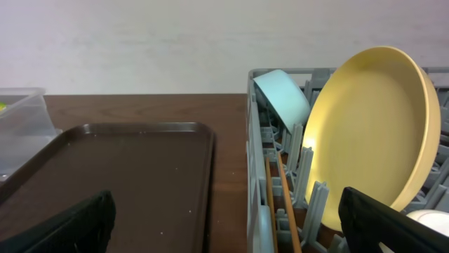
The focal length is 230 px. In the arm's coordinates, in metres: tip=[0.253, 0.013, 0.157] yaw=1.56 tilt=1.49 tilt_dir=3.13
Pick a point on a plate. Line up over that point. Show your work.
Plate: at (371, 133)
Spot straight below the gripper: below the image
Error right in the image ≈ 0.149 m
Error up in the image ≈ 0.133 m
Image right, in the arm's axes = (cos(yaw), sin(yaw)) = (cos(1.56), sin(1.56)) = (0.011, 1.000)
Image up, in the arm's axes = (-sin(yaw), cos(yaw)) = (-1.000, 0.011)
Move = error right · image right + error up · image up = 0.149 · (0.011, 1.000) + 0.133 · (-1.000, 0.011) = (-0.131, 0.150) m
Goal = tip + move = (0.253, 0.013) + (-0.131, 0.150) = (0.122, 0.163) m
Length of the move = √((-0.131)² + 0.150²) = 0.199 m
Already lined up (within 0.02 m)? 0.199 ≥ 0.02, so no
